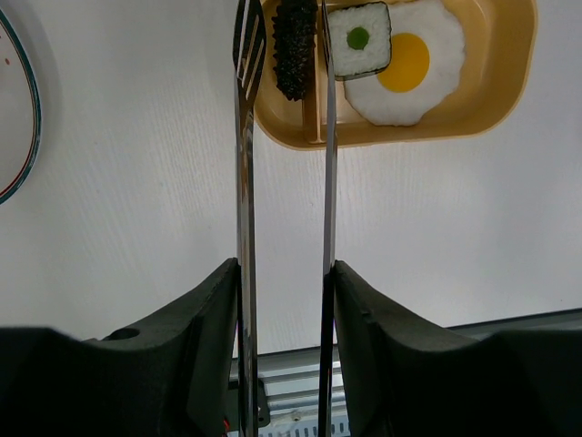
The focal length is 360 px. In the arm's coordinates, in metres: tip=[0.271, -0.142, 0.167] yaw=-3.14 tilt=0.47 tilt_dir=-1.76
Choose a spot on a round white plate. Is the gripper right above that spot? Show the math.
Round white plate: at (19, 93)
Going straight down, the gripper lands at: (271, 170)
Error right in the picture ≈ -0.175 m
Error up in the picture ≈ 0.060 m
Picture right, in the arm's axes = (cos(yaw), sin(yaw)) = (cos(-3.14), sin(-3.14)) = (-1.000, -0.002)
Picture up, in the arm's axes = (-sin(yaw), cos(yaw)) = (0.002, -1.000)
Move = error right * picture right + error up * picture up = -0.175 * (-1.000, -0.002) + 0.060 * (0.002, -1.000) = (0.175, -0.060) m
Target = tip + move = (0.271, -0.142) + (0.175, -0.060) = (0.446, -0.202) m
Length of the move = sqrt(0.175^2 + (-0.060)^2) = 0.185 m
Lined up (within 0.02 m)? 0.185 >= 0.02, so no
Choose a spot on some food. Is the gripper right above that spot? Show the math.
Food: at (358, 27)
Going straight down, the gripper lands at: (271, 170)
Error right in the picture ≈ 0.055 m
Error up in the picture ≈ 0.103 m
Picture right, in the arm's axes = (cos(yaw), sin(yaw)) = (cos(-3.14), sin(-3.14)) = (-1.000, -0.002)
Picture up, in the arm's axes = (-sin(yaw), cos(yaw)) = (0.002, -1.000)
Move = error right * picture right + error up * picture up = 0.055 * (-1.000, -0.002) + 0.103 * (0.002, -1.000) = (-0.055, -0.103) m
Target = tip + move = (0.271, -0.142) + (-0.055, -0.103) = (0.216, -0.245) m
Length of the move = sqrt((-0.055)^2 + (-0.103)^2) = 0.117 m
Lined up (within 0.02 m)? 0.117 >= 0.02, so no
